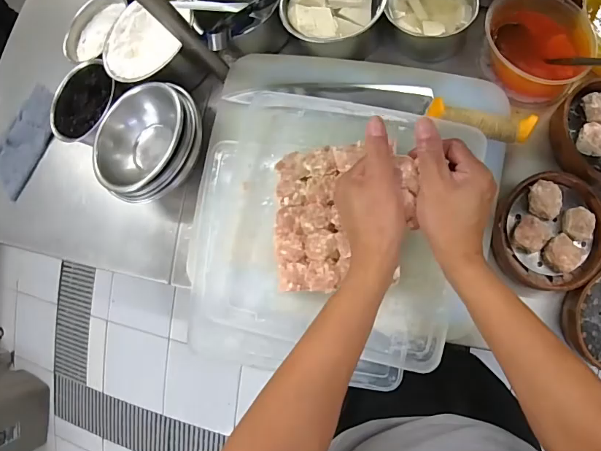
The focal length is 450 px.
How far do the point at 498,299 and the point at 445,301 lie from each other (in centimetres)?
16.1

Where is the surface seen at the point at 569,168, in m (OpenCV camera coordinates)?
(0.330, -0.082, 0.487)

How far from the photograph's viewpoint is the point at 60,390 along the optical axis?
1.608 meters

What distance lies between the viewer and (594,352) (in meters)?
0.459

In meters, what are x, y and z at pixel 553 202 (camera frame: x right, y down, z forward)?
(0.292, -0.034, 0.464)

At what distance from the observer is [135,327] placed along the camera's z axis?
5.049 feet

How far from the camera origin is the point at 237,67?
2.045ft

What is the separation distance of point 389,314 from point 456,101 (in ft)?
0.932

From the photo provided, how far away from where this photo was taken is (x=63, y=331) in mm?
1640

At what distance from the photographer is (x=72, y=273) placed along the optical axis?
1648 mm

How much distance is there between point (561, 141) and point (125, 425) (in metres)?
1.710

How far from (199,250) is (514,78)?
1.607 ft

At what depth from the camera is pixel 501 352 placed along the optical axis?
35.2 centimetres

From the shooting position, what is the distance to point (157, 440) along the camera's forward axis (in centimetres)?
150.0

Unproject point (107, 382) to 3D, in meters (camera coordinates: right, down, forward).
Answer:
(-0.778, 0.577, 1.567)

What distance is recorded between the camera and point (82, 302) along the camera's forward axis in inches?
64.33

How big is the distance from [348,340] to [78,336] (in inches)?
62.66
